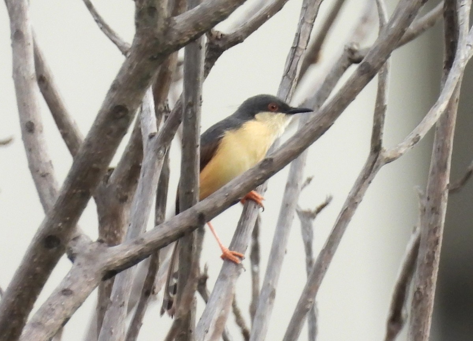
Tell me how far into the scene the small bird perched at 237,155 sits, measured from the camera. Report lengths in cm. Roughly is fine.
Approximately 36 centimetres.
